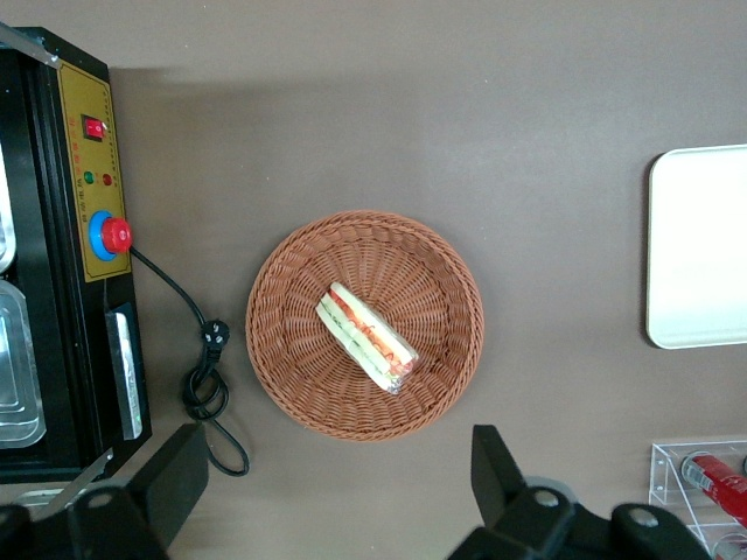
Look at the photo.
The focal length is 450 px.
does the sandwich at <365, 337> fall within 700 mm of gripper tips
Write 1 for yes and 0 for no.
1
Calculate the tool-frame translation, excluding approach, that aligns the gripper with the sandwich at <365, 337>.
right: 2 mm, down: 65 mm
